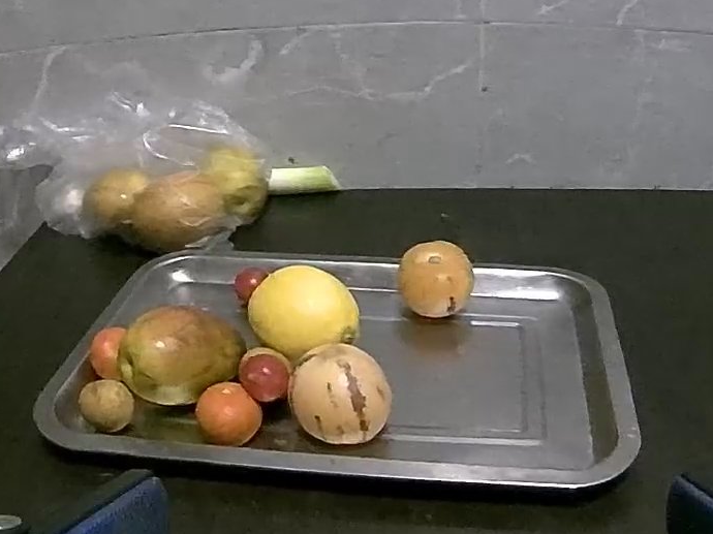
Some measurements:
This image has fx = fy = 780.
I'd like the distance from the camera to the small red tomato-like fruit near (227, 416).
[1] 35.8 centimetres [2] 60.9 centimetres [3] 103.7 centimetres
1
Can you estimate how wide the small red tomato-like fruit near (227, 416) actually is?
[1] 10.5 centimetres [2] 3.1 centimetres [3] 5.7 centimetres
2
